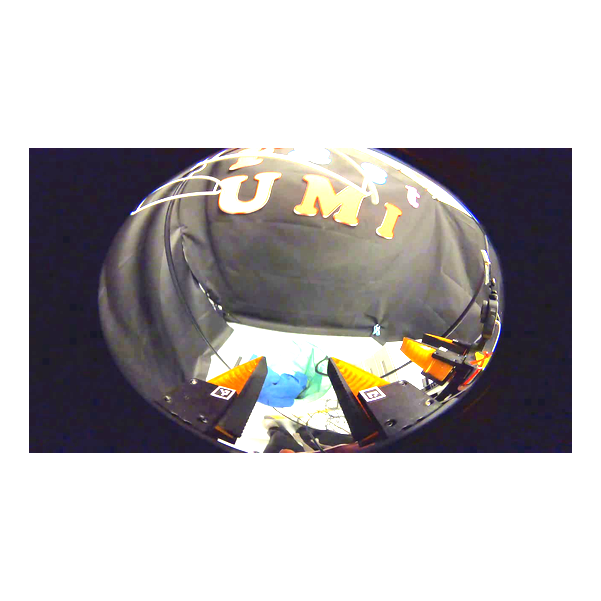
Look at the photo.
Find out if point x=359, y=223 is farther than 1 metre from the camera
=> No.
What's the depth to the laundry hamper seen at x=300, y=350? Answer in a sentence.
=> Measured from the camera, the laundry hamper seen at x=300, y=350 is 0.756 metres away.
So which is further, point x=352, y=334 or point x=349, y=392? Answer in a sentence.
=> Depth comparison of point x=352, y=334 and point x=349, y=392: the farther is point x=352, y=334.
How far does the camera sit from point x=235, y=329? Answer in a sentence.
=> The camera sees point x=235, y=329 at a depth of 1.123 metres.
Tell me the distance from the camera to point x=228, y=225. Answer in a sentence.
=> Point x=228, y=225 is at a depth of 0.550 metres.
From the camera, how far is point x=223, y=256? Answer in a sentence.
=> The distance between the lens and point x=223, y=256 is 0.695 metres.
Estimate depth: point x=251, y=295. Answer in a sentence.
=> The camera's distance to point x=251, y=295 comes out to 0.930 metres.
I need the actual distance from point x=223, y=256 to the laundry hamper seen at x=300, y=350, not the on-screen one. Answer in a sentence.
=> The real-world distance between point x=223, y=256 and the laundry hamper seen at x=300, y=350 is approximately 0.801 metres.
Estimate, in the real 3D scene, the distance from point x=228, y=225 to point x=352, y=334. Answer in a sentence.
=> A straight line from point x=228, y=225 to point x=352, y=334 would be 1.408 metres long.
